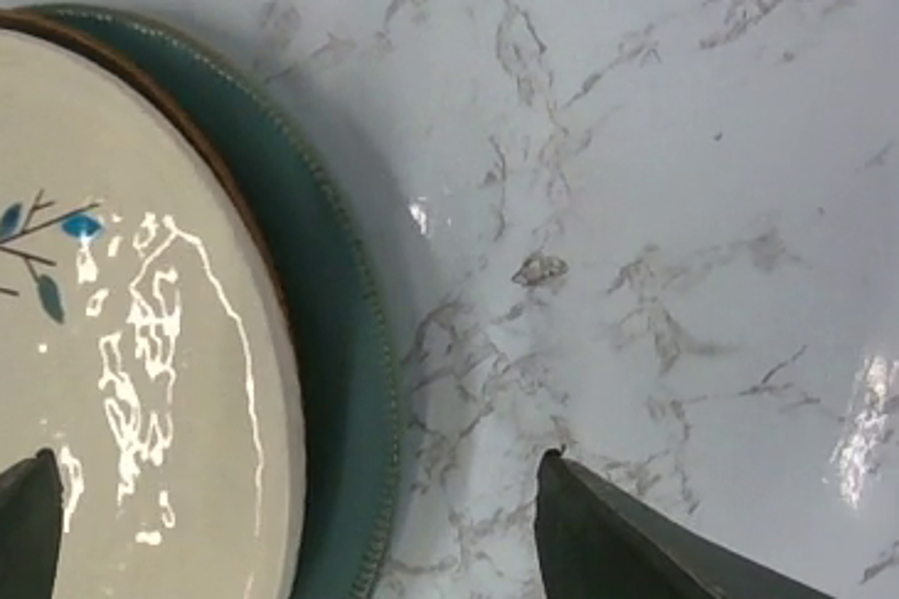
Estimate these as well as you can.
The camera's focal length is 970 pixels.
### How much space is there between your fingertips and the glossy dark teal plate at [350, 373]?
0.088 m.

